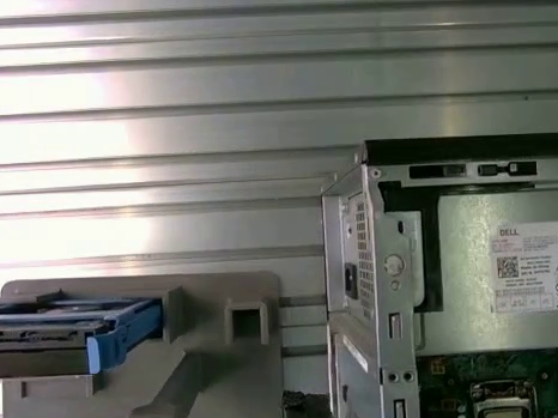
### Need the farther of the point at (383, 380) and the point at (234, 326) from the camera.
the point at (234, 326)

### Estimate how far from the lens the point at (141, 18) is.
39.1 cm

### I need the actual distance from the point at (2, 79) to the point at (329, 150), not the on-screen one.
27.2 cm

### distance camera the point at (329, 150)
38.8 cm

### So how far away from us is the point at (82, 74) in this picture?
38.6 cm

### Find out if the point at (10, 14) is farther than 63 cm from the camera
no

